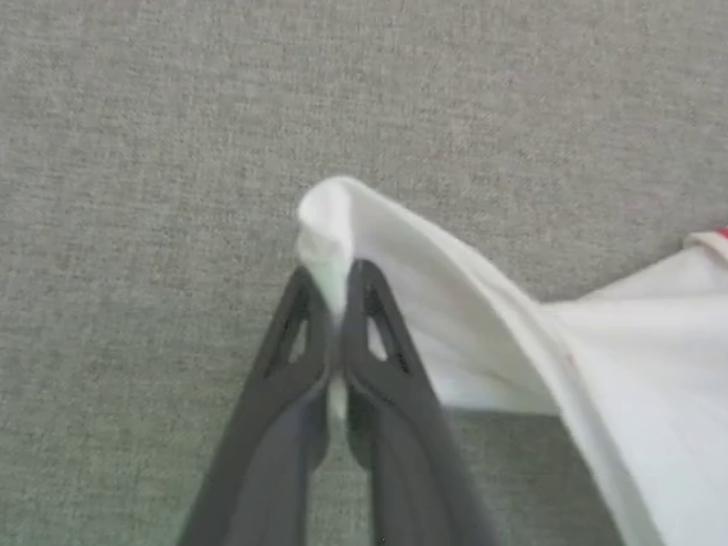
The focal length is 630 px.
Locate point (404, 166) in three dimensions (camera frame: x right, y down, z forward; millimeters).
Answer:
(9, -24, 141)

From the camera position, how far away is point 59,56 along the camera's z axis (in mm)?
135

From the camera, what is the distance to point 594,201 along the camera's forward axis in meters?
0.148

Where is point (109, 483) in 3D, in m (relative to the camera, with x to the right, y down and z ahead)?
(-0.048, 0.040, 0.117)

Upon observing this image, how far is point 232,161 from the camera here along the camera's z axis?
0.135 metres

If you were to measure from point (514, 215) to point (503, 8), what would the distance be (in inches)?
2.23

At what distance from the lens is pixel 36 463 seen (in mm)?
115

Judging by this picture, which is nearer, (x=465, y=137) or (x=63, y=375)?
(x=63, y=375)

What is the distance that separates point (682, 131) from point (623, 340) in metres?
0.060

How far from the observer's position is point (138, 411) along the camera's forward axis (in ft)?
0.396

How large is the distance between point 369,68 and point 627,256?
0.072 metres

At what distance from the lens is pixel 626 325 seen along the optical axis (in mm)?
133

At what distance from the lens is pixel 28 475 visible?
0.115 metres

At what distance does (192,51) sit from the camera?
5.52 inches

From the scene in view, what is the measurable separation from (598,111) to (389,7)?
57 mm

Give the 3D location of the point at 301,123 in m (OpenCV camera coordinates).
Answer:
(-0.014, -0.034, 0.140)

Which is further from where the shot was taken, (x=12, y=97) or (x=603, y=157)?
(x=603, y=157)

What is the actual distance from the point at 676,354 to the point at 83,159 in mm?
131

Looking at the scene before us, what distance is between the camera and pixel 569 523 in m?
0.136
